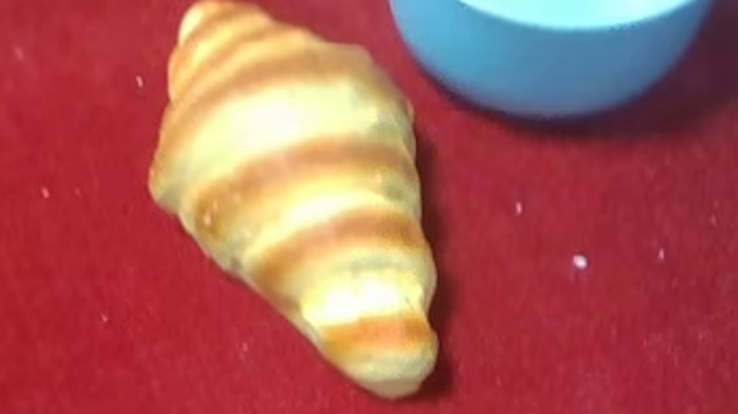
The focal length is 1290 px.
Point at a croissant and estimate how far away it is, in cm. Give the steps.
Pixel: (286, 146)
Edge pixels: (235, 276), (398, 90)
Span in pixels = sqrt((398 - 235)^2 + (276 - 90)^2) = 247 px
True span ≈ 7.2 cm
Distance from the camera = focal length * true span / span in pixels = 1290 * 7.2 / 247 = 37.6 cm
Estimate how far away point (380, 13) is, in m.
0.43
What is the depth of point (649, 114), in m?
0.41
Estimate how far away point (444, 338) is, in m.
0.38
